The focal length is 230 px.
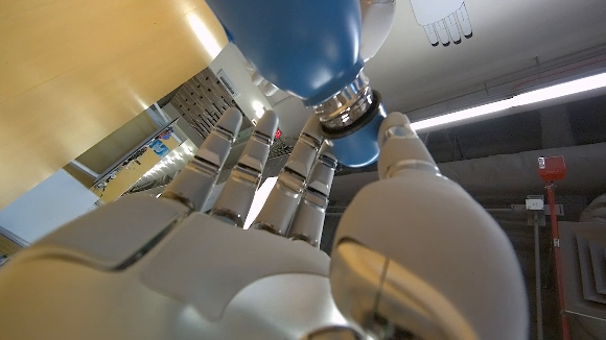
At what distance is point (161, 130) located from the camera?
3216 millimetres

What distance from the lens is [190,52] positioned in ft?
2.771

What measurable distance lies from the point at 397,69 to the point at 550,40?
5.545 ft

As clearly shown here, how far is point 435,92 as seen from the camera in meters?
3.535

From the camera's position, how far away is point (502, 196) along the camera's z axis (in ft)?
7.384

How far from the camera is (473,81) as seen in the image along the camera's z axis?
3.311m

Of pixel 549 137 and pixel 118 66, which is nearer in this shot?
pixel 118 66

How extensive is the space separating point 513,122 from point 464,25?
1335 millimetres

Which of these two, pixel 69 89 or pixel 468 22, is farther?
pixel 468 22

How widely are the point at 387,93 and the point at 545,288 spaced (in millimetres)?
2870

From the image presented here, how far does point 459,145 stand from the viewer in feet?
11.000

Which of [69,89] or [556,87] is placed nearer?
[69,89]

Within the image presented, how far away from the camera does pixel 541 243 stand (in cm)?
193.5

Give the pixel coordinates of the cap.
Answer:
[358, 146]

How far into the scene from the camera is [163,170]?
562.1cm

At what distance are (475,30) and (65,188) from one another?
524.3 centimetres

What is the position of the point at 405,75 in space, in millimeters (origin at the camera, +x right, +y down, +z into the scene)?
(1570, -1331, 3566)

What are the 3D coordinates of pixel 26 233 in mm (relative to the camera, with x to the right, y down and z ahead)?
(-2967, 629, 2459)
